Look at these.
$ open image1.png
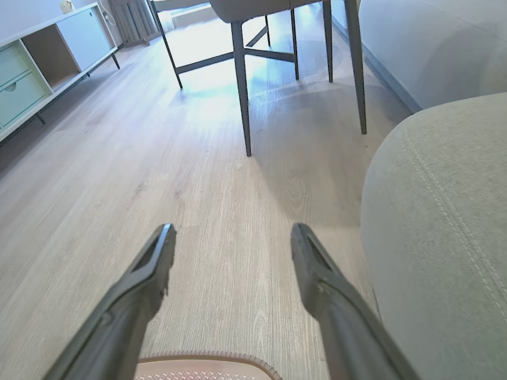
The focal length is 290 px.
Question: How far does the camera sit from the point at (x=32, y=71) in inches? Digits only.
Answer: 59.7

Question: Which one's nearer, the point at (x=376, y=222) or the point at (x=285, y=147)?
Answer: point at (x=376, y=222)

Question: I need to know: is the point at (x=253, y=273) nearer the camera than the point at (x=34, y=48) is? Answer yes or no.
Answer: yes

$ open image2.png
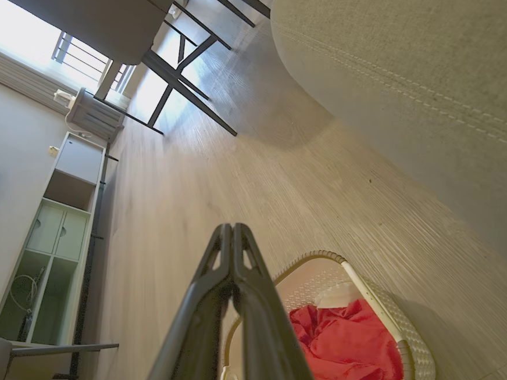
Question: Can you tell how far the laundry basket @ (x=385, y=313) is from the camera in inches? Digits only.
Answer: 13.1

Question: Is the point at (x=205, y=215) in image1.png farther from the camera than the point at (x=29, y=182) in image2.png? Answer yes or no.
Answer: no

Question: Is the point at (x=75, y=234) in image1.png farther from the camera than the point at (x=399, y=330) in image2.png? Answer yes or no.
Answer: yes

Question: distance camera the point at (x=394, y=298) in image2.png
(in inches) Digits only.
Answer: 19.1

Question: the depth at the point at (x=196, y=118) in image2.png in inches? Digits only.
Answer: 59.0

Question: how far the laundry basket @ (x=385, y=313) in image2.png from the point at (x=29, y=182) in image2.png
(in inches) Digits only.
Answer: 110.5

